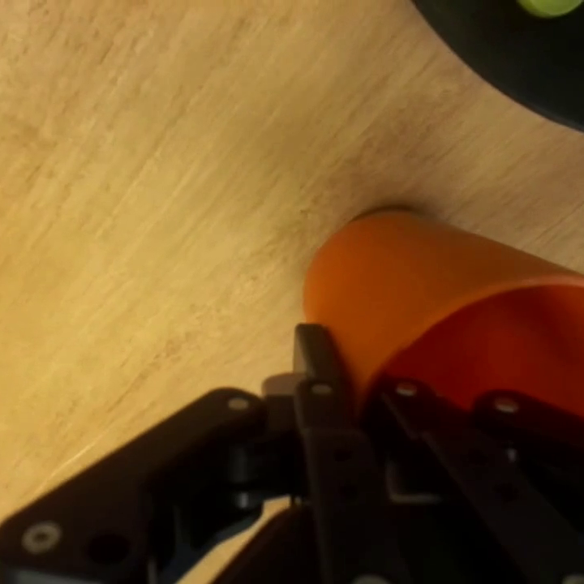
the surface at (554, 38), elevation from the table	1.1 inches
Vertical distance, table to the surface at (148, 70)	0.0 inches
